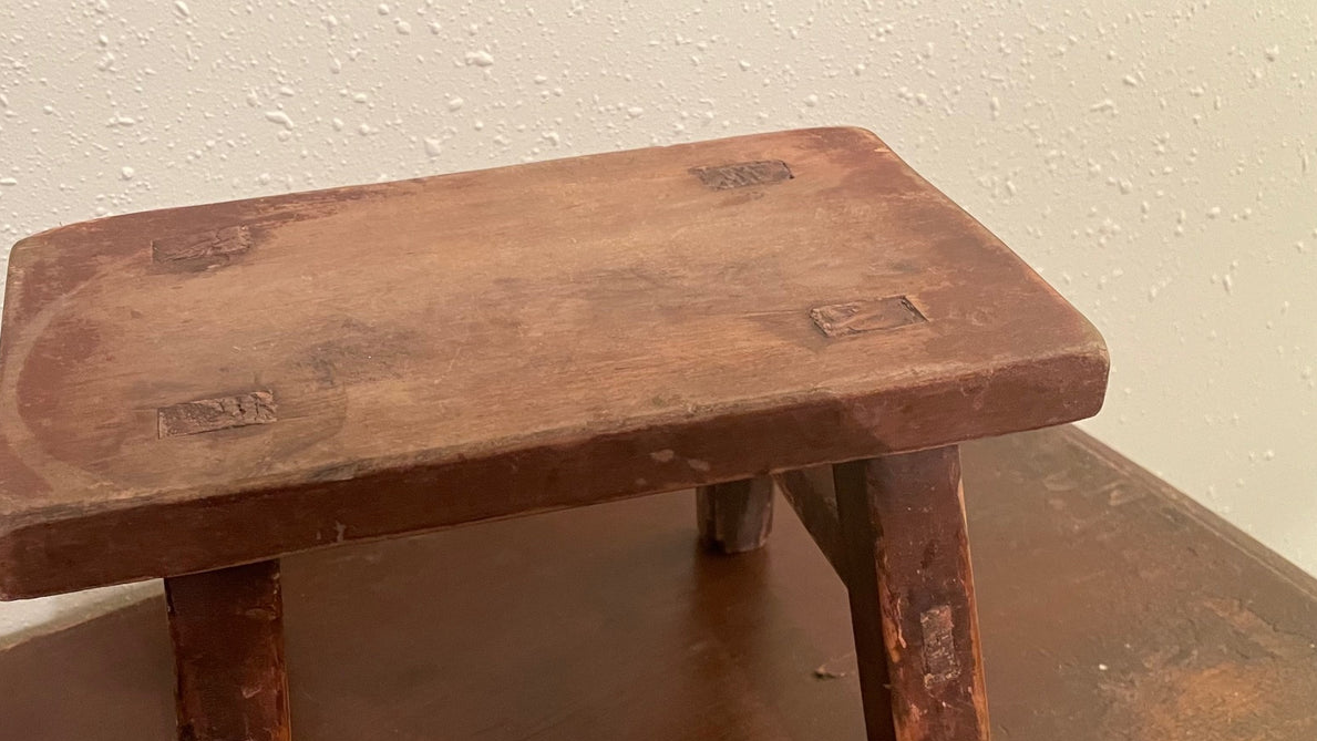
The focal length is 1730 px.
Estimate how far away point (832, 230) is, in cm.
52.6
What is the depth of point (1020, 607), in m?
0.660
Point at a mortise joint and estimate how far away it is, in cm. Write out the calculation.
Position in the image: (217, 413)
Opposite edges: (156, 423), (276, 407)
Apparent span = √((276 − 156)² + (423 − 407)²) = 121 px
Actual span ≈ 3.2 cm
Distance from the camera = focal length × actual span ÷ apparent span = 1730 × 3.2 ÷ 121 = 45.8 cm
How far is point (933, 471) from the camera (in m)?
0.507
